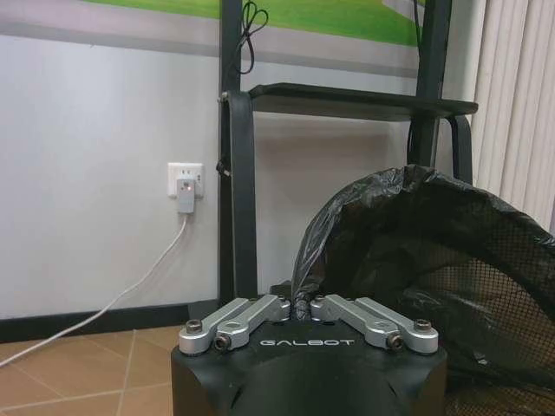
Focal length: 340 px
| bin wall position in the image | (x=433, y=261) |
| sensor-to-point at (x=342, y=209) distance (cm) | 20.8 |
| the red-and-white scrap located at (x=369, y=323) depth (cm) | Not in the image |
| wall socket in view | Yep |
